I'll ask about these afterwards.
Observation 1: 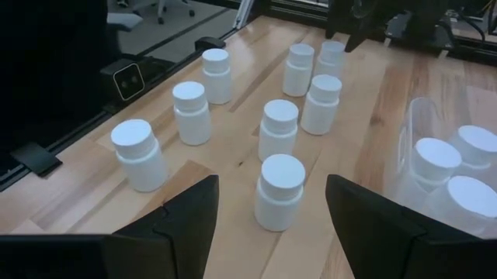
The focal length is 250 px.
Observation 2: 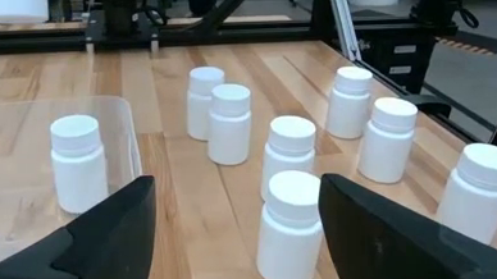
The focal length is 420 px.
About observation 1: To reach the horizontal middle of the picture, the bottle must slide right.
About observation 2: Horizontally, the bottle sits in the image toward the right.
